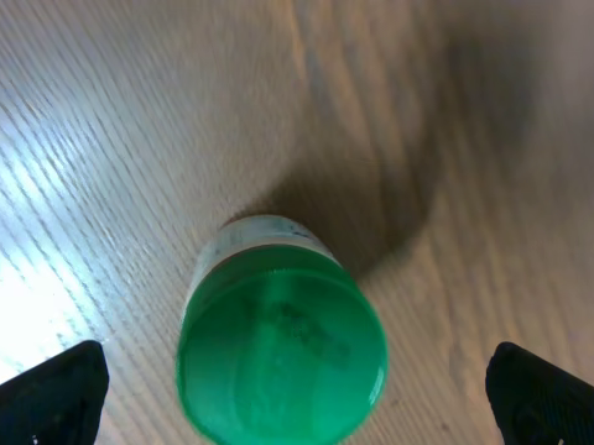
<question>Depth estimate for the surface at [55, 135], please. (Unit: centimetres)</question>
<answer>17.2 cm from the camera.</answer>
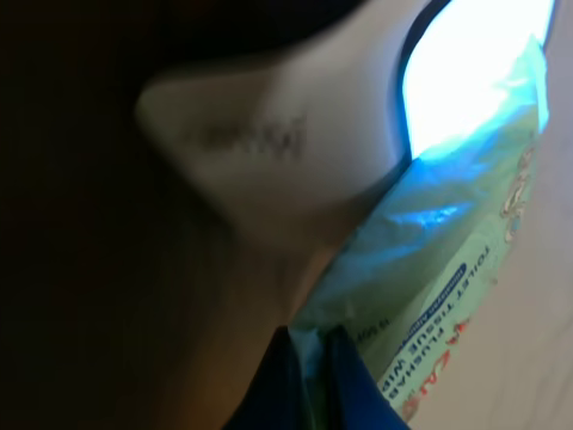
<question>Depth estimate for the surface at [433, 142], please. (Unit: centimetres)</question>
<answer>10.1 cm from the camera.</answer>
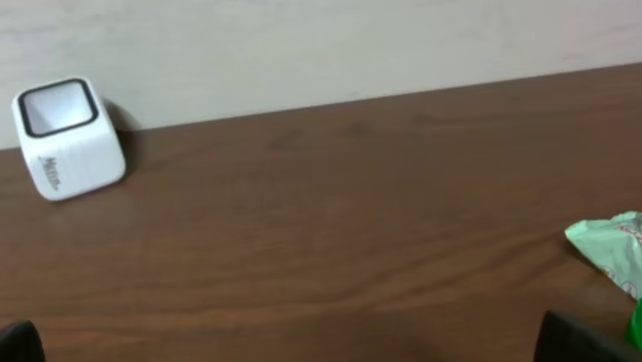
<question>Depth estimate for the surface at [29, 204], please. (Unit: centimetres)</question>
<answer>47.1 cm from the camera.</answer>
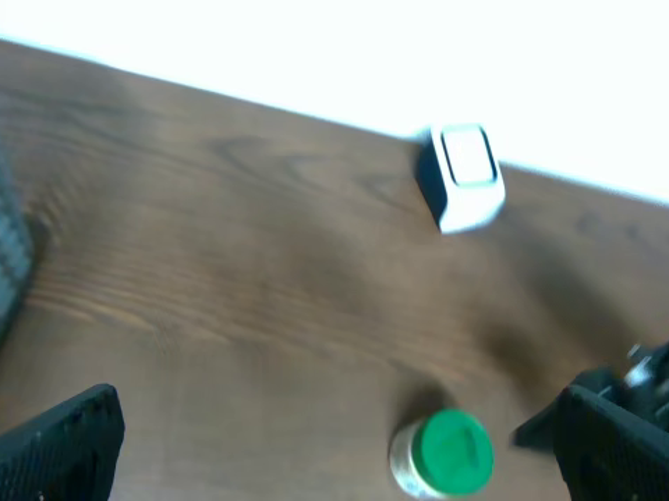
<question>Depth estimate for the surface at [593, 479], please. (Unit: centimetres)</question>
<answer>8.3 cm from the camera.</answer>
